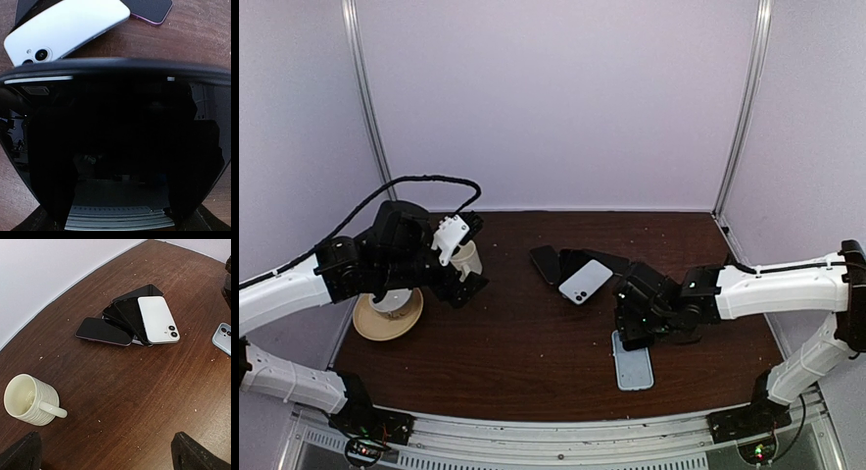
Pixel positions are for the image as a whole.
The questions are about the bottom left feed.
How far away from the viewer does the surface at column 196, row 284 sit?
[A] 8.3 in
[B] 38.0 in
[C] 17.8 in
[C]
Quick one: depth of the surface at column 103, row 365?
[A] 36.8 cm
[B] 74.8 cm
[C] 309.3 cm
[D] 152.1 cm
[A]
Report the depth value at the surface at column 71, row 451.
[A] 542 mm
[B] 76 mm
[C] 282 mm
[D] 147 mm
[C]
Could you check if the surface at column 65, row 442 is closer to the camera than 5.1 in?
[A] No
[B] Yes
[A]
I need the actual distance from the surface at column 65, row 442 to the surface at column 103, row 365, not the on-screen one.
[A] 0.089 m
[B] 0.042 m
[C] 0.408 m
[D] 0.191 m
[D]
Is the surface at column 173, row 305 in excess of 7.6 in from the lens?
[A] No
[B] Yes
[B]
